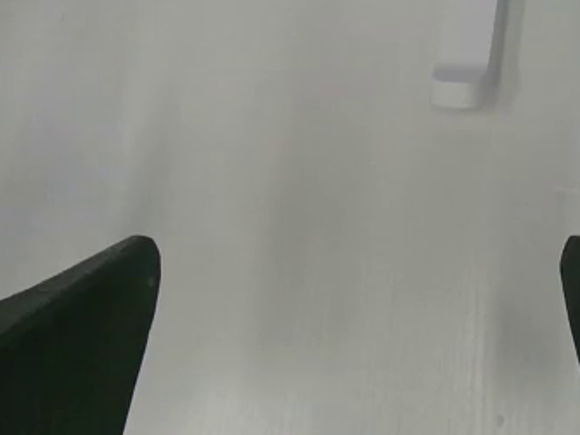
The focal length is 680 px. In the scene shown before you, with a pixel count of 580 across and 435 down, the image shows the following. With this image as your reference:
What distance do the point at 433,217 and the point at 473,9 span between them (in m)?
0.113

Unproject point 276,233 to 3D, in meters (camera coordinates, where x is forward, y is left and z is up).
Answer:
(0.398, 0.007, -0.008)

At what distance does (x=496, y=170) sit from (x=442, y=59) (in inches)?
2.58

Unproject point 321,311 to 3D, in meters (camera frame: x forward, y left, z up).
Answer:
(0.378, -0.018, -0.051)

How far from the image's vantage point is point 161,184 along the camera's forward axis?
439 millimetres

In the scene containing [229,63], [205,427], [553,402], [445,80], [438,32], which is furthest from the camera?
[229,63]

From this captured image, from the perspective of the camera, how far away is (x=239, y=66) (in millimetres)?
427

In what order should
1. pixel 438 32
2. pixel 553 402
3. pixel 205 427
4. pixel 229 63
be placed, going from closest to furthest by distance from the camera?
1. pixel 553 402
2. pixel 438 32
3. pixel 205 427
4. pixel 229 63

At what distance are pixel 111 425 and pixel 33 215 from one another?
38.0 cm

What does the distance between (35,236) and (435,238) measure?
10.79 inches

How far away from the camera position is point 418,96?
1.218 feet

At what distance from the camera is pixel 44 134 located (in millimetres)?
491

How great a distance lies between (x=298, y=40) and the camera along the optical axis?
412 mm

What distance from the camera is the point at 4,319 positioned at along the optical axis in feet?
0.333

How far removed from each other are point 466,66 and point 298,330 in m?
0.169

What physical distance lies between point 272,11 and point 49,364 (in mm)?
353

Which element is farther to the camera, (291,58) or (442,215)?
(291,58)

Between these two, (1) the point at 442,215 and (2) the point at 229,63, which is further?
(2) the point at 229,63

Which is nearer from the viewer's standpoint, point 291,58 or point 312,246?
point 312,246

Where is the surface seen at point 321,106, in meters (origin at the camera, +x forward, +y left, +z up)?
(0.398, -0.019, 0.065)

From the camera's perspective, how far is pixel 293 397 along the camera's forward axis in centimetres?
37.8

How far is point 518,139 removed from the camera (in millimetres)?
343

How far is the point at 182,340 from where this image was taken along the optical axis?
414mm
